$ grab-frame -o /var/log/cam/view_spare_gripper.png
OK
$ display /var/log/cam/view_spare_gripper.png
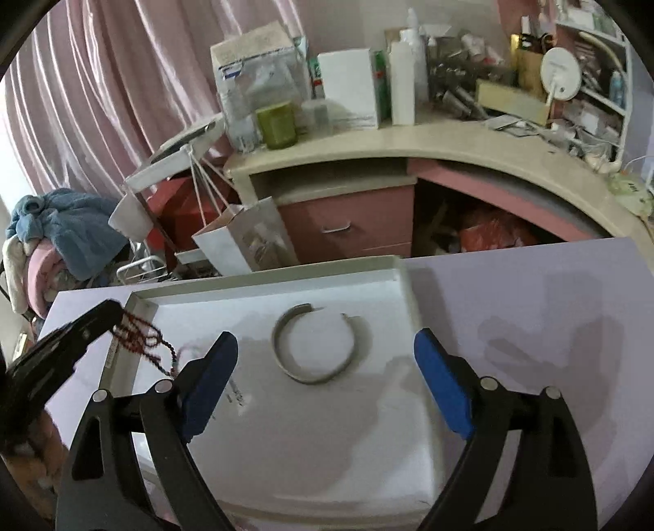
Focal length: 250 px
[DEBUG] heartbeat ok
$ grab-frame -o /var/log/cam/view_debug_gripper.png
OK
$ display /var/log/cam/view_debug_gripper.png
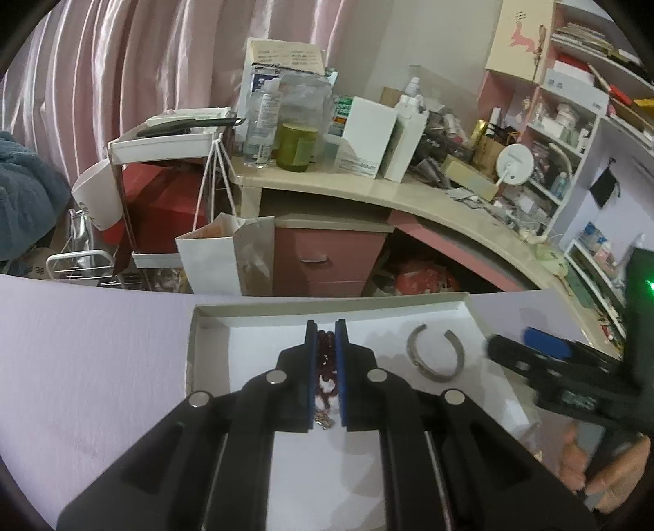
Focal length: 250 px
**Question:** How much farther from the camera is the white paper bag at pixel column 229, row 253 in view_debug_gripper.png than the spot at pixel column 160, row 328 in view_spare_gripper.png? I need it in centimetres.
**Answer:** 19.6cm

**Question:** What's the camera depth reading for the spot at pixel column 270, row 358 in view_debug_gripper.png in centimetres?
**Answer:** about 18.8cm

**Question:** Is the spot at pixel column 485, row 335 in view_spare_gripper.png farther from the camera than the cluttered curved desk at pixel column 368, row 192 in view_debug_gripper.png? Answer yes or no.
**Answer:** no

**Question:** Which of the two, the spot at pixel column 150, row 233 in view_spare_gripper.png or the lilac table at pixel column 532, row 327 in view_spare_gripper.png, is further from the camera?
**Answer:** the spot at pixel column 150, row 233 in view_spare_gripper.png

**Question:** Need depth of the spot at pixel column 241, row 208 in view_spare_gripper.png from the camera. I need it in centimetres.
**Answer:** about 51.3cm

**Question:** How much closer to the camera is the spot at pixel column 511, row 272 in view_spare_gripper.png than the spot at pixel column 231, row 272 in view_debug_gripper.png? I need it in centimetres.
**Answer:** 25.0cm

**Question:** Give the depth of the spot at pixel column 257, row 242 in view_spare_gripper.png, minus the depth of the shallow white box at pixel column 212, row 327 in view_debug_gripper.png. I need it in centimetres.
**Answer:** 34.6cm

